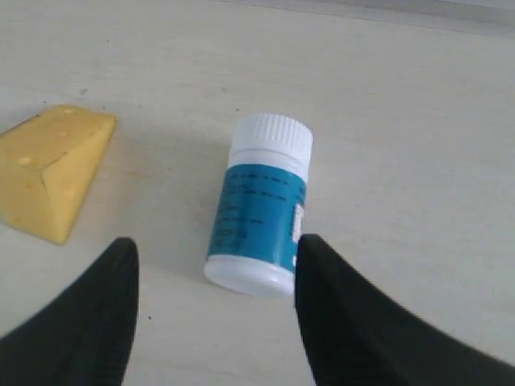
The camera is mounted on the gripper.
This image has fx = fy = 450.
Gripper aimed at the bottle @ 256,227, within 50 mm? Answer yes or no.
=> yes
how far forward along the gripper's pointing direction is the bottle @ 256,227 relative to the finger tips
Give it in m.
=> 0.047 m
